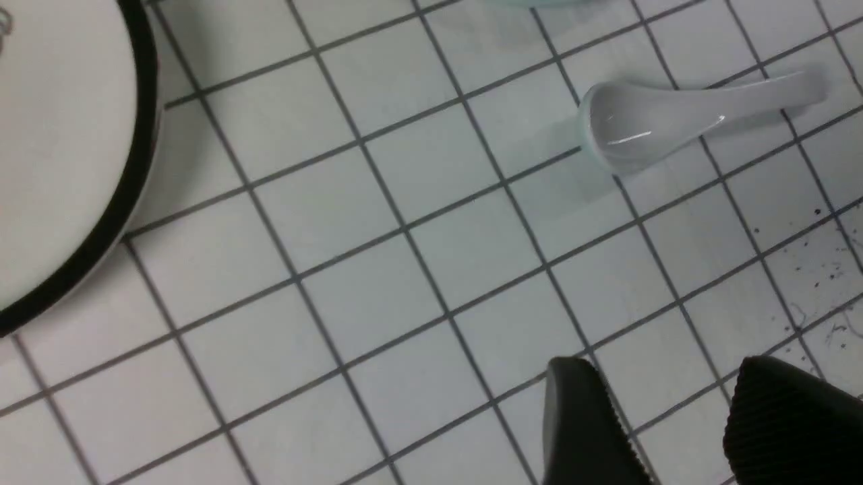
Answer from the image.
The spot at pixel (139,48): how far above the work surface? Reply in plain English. Relative to the work surface, the height of the spot at pixel (139,48) is 2.4 cm.
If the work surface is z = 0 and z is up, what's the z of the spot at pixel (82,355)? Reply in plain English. Measured up from the work surface, the spot at pixel (82,355) is at 0.0 cm.
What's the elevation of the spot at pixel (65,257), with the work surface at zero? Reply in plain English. Measured up from the work surface, the spot at pixel (65,257) is at 1.6 cm.
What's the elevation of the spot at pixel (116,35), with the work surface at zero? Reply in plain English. The spot at pixel (116,35) is 1.9 cm above the work surface.
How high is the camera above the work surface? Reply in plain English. The lens's height over the work surface is 24.1 cm.
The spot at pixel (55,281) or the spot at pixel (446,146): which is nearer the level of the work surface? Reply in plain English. The one that's lower is the spot at pixel (446,146).
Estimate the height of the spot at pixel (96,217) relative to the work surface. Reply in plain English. Relative to the work surface, the height of the spot at pixel (96,217) is 1.6 cm.
